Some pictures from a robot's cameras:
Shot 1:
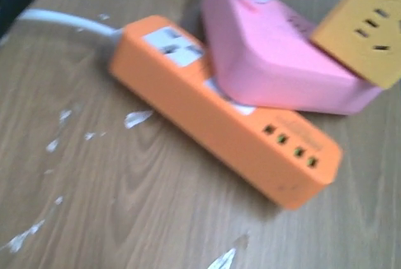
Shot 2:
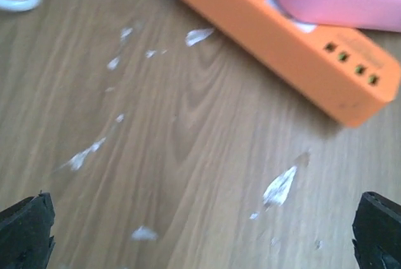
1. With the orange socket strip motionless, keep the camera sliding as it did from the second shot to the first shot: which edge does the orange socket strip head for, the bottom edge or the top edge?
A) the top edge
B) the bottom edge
B) the bottom edge
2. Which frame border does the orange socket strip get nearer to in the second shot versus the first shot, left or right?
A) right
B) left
A) right
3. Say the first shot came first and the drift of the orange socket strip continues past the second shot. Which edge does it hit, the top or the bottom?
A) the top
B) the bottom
A) the top
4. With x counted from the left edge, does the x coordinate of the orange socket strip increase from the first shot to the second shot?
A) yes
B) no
A) yes
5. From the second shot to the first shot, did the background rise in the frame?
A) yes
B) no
B) no
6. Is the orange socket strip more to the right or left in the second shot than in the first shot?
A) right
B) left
A) right
